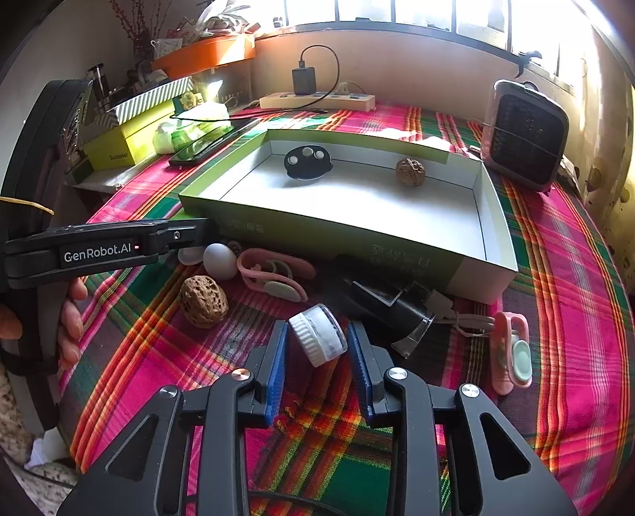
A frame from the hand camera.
Q: In a depth visualization where nearer surfaces are drawn brighter, which would appear brighter, the walnut or the black flashlight?
A: The black flashlight
Q: If the robot pushed the white egg at column 219, row 261 sideways toward the black flashlight, would it push to the right or left, as seen by the camera?
A: Right
Q: Suppose the walnut and the white egg at column 219, row 261 switched positions. On which side of the walnut would the white egg at column 219, row 261 then be, right or left?
A: Right
Q: Suppose someone pokes the shallow green box at column 492, row 246 so it slides right in the picture; does it go toward the centre or away from the centre of the frame?
A: Away from the centre
Q: Which way would a fan aimed from the walnut at the black round gadget push the air, left or right as seen by the camera?
A: Left
Q: At the same distance, could all of the black round gadget be captured in a frame sized to just contain the white bottle cap at column 318, row 335?
A: No
